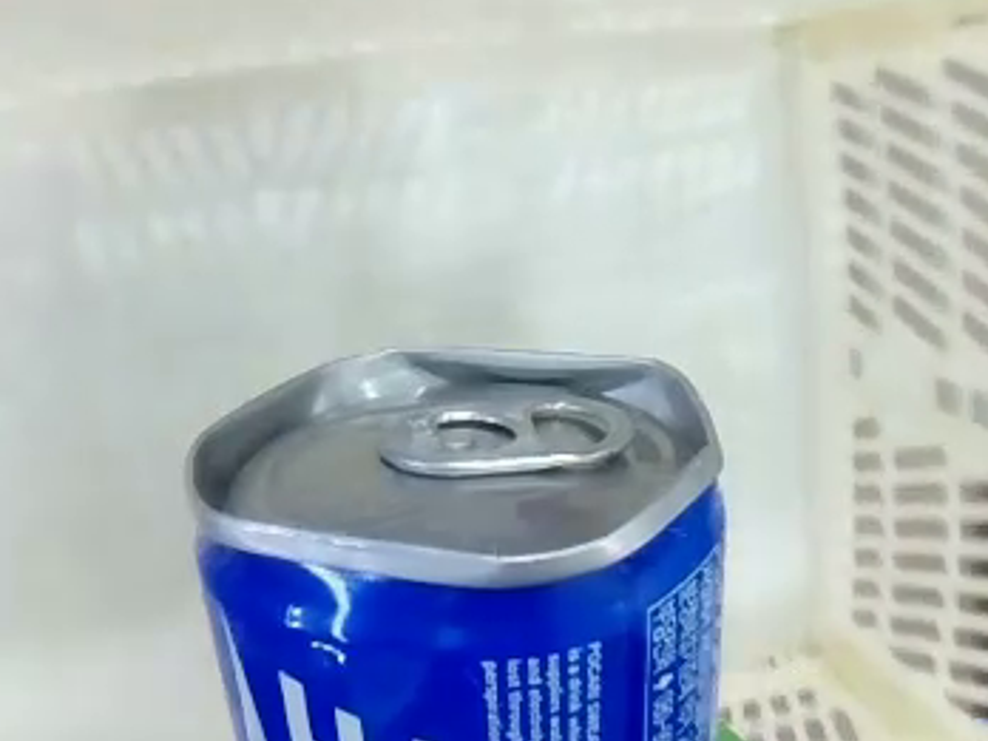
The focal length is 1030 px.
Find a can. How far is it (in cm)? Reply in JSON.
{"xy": [461, 543], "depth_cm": 9.0}
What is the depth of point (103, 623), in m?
0.340
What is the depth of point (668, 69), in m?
0.326
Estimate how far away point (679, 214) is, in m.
0.338
